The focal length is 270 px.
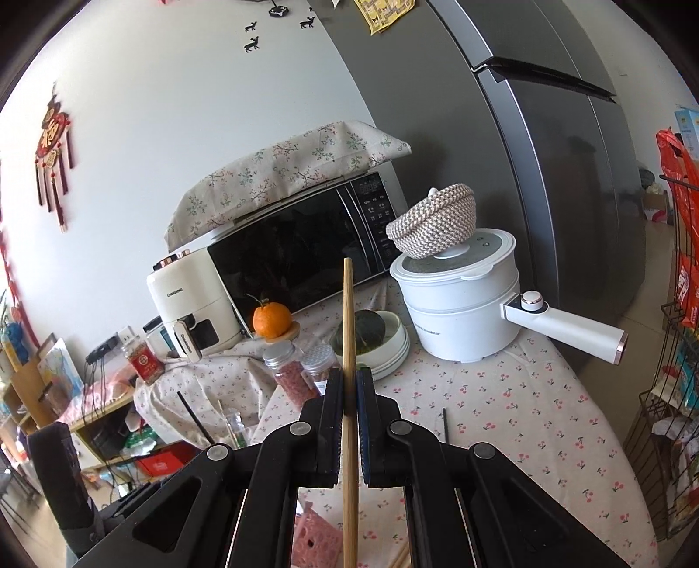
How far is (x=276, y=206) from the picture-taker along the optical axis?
0.559m

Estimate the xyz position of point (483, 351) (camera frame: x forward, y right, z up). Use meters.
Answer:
(0.413, 0.224, -0.074)

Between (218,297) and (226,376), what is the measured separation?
215 millimetres

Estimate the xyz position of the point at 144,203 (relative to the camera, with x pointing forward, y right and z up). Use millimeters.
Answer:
(729, -771, 389)

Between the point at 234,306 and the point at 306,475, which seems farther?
the point at 234,306

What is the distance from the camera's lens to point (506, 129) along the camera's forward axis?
355 millimetres

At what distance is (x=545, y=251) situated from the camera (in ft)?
1.392

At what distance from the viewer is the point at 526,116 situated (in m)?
0.304

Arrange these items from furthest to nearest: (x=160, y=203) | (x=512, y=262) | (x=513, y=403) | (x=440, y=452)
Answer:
1. (x=160, y=203)
2. (x=512, y=262)
3. (x=513, y=403)
4. (x=440, y=452)

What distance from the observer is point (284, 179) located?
53.0 centimetres

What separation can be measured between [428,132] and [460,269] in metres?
0.459

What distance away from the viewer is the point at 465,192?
0.381m

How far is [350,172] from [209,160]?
1.872ft

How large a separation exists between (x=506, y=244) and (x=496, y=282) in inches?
3.09

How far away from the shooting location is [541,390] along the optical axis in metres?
0.314

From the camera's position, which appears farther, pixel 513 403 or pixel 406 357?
pixel 406 357

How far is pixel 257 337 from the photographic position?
0.689 meters

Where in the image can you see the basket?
(315, 542)
